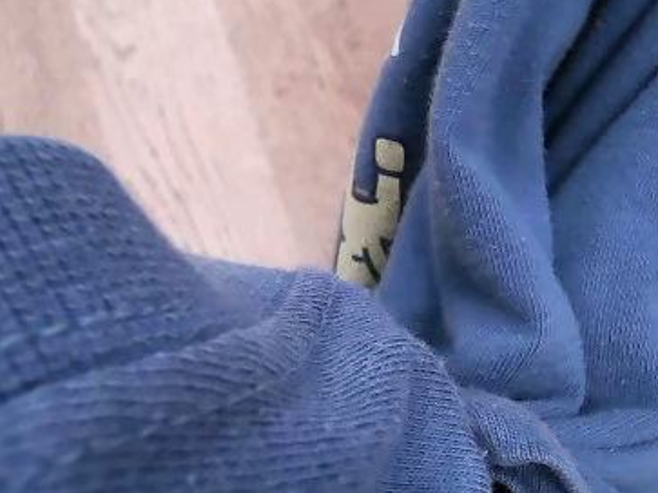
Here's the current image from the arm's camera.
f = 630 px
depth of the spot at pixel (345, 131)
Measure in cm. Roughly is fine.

31 centimetres.

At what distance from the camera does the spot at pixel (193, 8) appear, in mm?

335 millimetres.

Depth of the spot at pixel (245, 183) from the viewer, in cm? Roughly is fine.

Looks like 29 centimetres.

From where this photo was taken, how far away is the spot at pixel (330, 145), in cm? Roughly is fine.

That's 31 centimetres.

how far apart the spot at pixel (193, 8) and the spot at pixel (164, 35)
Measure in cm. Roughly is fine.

Close to 2 centimetres.

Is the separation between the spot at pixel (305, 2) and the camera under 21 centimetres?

no

